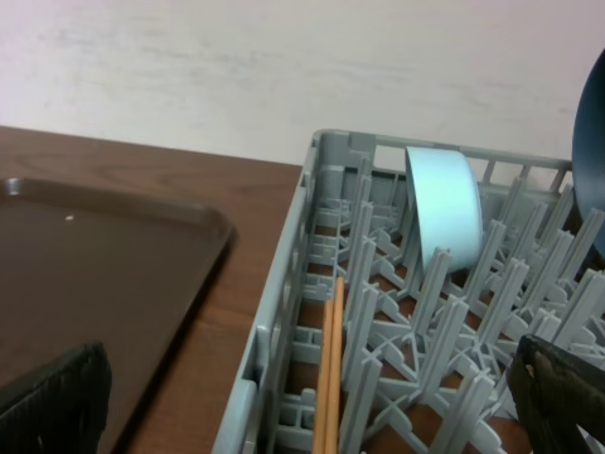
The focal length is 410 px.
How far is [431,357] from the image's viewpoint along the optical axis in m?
0.27

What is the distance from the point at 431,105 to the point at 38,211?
1.622ft

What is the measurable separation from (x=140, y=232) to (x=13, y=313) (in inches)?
5.45

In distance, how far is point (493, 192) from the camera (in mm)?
463

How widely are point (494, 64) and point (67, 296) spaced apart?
540 millimetres

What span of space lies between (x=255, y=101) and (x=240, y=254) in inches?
10.02

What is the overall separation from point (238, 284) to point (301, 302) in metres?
0.06

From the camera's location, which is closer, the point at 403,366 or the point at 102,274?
the point at 403,366

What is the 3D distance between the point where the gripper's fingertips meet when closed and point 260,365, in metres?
0.11

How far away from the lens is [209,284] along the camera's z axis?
0.37 meters

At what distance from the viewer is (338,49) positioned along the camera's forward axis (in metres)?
0.53

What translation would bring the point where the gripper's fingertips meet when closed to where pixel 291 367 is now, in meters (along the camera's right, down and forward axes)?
(-0.008, 0.068, 0.202)

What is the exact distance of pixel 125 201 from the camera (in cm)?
46.8

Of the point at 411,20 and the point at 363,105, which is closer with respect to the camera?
the point at 411,20

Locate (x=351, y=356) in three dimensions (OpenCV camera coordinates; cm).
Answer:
(3.3, 8.8, 27.8)

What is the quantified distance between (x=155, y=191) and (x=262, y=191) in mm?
135

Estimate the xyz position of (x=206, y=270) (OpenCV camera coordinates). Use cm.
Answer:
(-9.0, 4.0, 38.1)

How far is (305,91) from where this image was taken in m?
0.56

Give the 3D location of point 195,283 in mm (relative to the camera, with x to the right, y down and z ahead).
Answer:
(-94, 50, 364)

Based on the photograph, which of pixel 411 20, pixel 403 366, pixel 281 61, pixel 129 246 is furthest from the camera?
pixel 281 61

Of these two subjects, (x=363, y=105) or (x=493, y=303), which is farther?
(x=363, y=105)

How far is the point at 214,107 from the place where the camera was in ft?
1.91

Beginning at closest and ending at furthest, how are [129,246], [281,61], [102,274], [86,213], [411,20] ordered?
[102,274], [129,246], [86,213], [411,20], [281,61]

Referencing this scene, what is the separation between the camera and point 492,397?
0.27 meters

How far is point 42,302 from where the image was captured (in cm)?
33.1

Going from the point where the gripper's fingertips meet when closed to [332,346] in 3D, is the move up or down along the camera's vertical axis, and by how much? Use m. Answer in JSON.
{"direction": "down", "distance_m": 0.050}

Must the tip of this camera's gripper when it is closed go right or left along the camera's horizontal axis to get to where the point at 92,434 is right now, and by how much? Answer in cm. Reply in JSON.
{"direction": "left", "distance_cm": 4.4}
